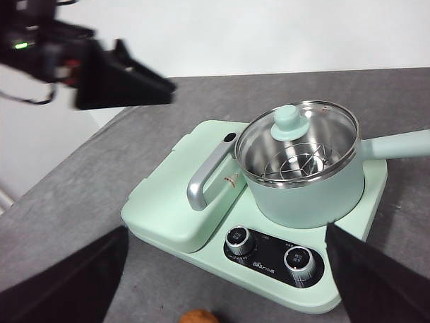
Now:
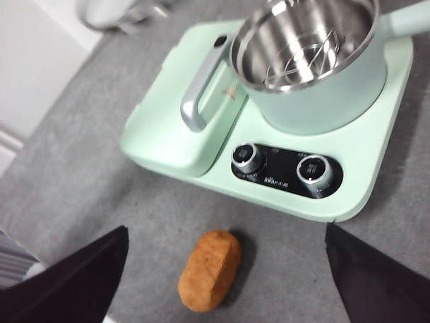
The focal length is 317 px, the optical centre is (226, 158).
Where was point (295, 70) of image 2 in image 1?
[289, 170]
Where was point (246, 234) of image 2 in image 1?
[227, 318]
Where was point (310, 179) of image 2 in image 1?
[295, 268]
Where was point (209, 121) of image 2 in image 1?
[209, 202]
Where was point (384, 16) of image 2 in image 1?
[365, 140]
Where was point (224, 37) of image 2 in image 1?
[233, 134]
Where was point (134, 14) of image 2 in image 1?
hidden
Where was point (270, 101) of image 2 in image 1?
[266, 192]
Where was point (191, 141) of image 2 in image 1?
[191, 218]
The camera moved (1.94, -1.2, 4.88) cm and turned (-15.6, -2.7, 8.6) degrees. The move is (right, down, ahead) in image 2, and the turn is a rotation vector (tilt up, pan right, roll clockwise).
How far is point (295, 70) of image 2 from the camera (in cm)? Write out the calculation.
In image 1: (289, 170)
Lens distortion: small
Without the rotation = (289, 170) rotated by (15.6, 2.7, -8.6) degrees = (301, 71)
Disparity in x = 301 − 295 = 6 px, too small to triangulate
Estimated depth ≈ 36.7 cm
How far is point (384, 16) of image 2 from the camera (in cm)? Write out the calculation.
In image 1: (365, 140)
Lens distortion: small
Without the rotation = (365, 140) rotated by (15.6, 2.7, -8.6) degrees = (382, 24)
Disparity in y = 24 − 16 = 8 px, too small to triangulate
Estimated depth ≈ 31.2 cm
